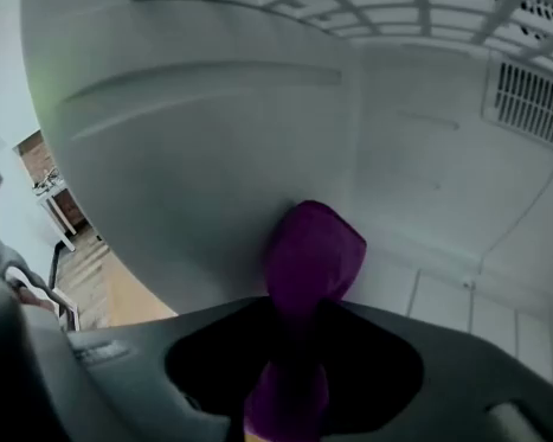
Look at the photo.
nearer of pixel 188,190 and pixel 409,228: pixel 188,190
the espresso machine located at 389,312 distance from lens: not in frame
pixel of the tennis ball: tennis ball not found
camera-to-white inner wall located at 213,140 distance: 3.1 inches
